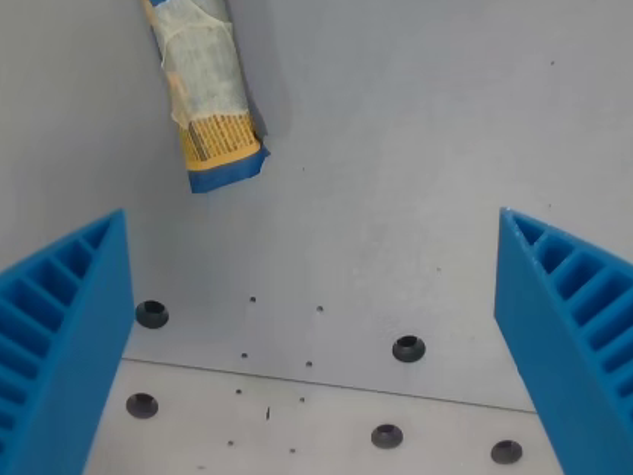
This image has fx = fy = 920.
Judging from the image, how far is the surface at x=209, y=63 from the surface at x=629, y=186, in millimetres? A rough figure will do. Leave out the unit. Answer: 218
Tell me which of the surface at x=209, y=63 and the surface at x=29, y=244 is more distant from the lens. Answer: surface at x=29, y=244
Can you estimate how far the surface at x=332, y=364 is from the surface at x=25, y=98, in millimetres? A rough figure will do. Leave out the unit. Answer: 213
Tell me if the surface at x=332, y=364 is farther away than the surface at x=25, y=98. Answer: Yep
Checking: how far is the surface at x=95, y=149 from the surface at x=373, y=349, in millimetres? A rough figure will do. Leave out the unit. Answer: 182
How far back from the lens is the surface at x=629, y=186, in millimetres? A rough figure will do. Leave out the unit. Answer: 462
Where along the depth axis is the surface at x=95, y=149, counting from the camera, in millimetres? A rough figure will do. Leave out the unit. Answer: 448
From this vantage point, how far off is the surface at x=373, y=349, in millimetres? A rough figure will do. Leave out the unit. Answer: 504
